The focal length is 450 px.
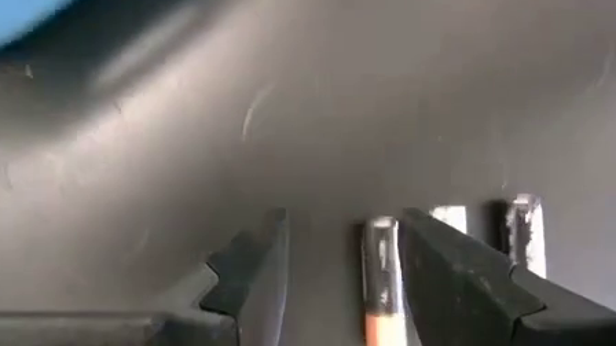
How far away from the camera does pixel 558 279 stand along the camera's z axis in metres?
0.19

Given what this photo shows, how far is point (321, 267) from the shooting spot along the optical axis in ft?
0.55

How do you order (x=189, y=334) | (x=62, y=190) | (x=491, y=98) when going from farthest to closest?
(x=491, y=98), (x=62, y=190), (x=189, y=334)

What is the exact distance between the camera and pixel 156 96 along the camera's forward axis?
15.7cm

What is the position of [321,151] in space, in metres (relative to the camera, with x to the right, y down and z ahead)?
(0.005, -0.008, 0.169)

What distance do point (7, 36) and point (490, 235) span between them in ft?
0.61

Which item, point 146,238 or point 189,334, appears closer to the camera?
point 189,334

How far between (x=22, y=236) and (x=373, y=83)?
137mm

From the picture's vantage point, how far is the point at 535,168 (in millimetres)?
187

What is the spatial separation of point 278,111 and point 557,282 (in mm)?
136

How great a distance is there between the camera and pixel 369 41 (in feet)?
0.57

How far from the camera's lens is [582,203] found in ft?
0.63

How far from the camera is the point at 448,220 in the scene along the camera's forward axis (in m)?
0.18

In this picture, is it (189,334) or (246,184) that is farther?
(246,184)

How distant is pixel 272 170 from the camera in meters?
0.17

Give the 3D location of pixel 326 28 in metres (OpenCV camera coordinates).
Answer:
(0.007, -0.056, 0.170)

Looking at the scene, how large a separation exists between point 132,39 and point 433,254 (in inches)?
5.09

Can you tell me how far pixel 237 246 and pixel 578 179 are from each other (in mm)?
170

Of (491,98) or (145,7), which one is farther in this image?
(491,98)

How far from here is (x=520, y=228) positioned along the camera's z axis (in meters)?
0.17

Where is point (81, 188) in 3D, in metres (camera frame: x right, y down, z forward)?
(-0.078, 0.005, 0.152)

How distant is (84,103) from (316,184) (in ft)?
0.29

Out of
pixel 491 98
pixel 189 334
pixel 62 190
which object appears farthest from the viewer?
pixel 491 98
